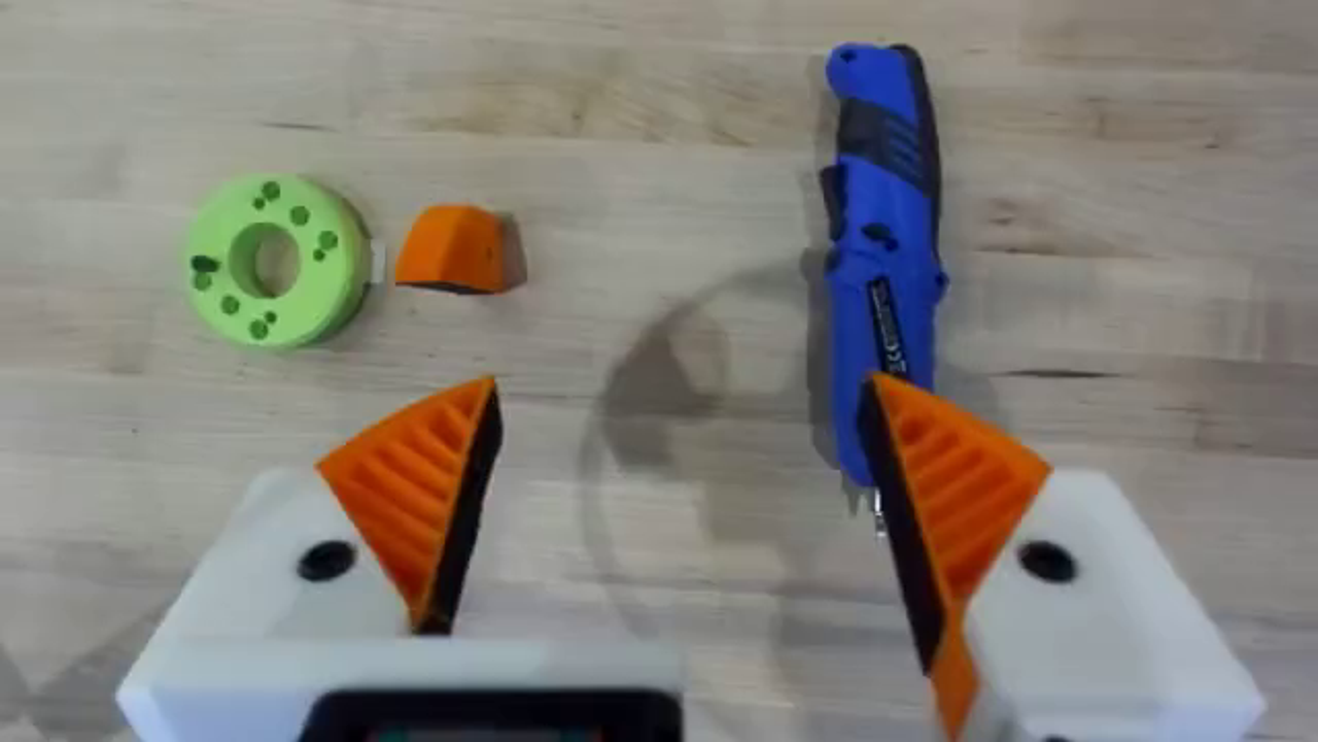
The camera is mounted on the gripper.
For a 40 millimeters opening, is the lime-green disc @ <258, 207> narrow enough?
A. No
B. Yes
A
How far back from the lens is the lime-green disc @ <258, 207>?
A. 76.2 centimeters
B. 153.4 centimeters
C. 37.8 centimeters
C
